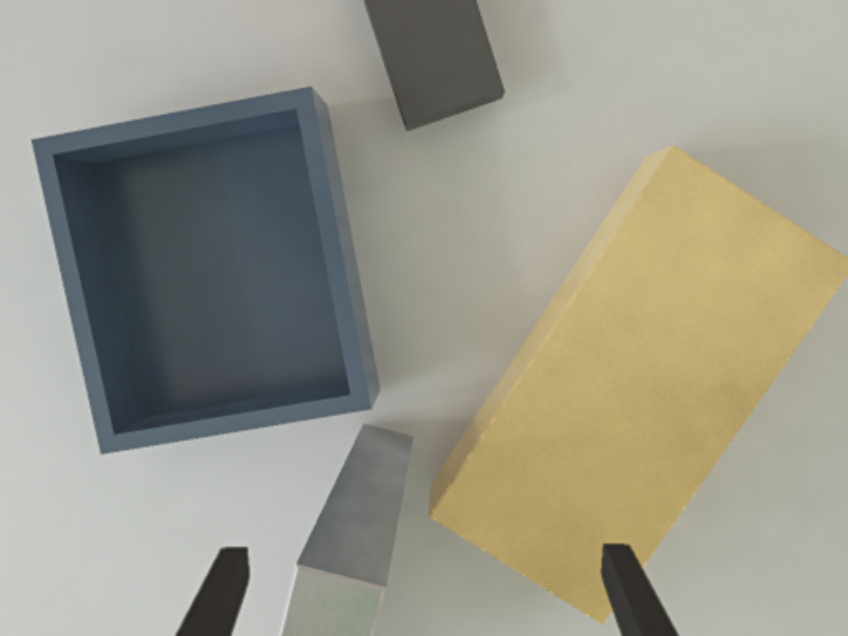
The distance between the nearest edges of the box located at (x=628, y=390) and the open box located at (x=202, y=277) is 4.0 centimeters.
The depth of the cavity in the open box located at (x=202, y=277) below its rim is 3.0 centimeters.
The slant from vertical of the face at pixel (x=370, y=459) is 0°.
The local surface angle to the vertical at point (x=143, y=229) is 90°.
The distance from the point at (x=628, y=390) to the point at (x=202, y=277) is 17.4 centimeters.
